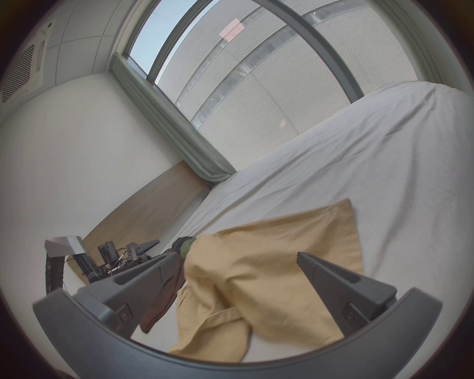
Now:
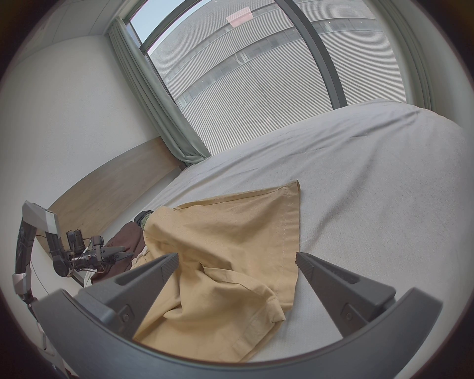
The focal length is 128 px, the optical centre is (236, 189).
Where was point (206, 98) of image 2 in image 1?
[222, 115]
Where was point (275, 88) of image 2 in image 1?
[288, 93]
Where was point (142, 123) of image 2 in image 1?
[164, 150]
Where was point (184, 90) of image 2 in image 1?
[196, 111]
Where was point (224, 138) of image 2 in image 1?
[247, 152]
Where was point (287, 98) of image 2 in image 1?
[302, 100]
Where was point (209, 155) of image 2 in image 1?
[234, 171]
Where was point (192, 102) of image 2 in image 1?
[206, 121]
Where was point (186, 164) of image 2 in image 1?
[213, 183]
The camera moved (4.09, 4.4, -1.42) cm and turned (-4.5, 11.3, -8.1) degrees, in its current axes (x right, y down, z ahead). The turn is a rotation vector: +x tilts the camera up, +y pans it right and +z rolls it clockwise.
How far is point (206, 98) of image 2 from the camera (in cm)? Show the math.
In image 1: (222, 115)
Lens distortion: too large to triangulate
Estimated depth ≈ 104.0 cm
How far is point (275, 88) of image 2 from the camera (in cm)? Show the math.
In image 1: (288, 93)
Lens distortion: too large to triangulate
Estimated depth ≈ 86.7 cm
